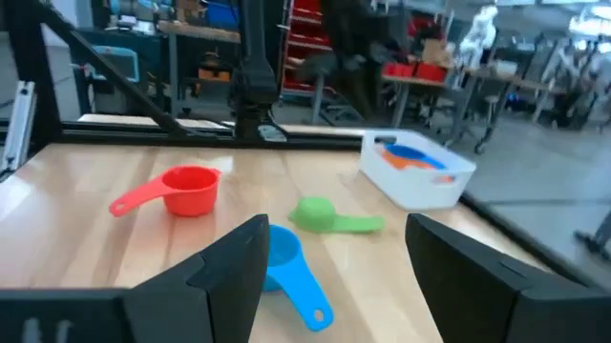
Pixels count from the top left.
Operator: How far forward is the light blue measuring cup at (289, 276), measured from the fingertips along where the gripper points? No need to be exact.
Robot: 14 cm.
Operator: What is the distance between the camera and the red cup at (189, 205)? No need to be exact.
Robot: 40 cm.
Operator: Quick sanity check: is the white basket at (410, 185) closer than 20 cm to the end effector tips?
Robot: No.
Operator: left or right of the jaws: the red cup at (189, 205)
Robot: Left.
Operator: For alignment with the light blue measuring cup at (289, 276), how should the TCP move across and up or down in its own frame? No need to be exact.
Robot: 3 cm left, 13 cm down.
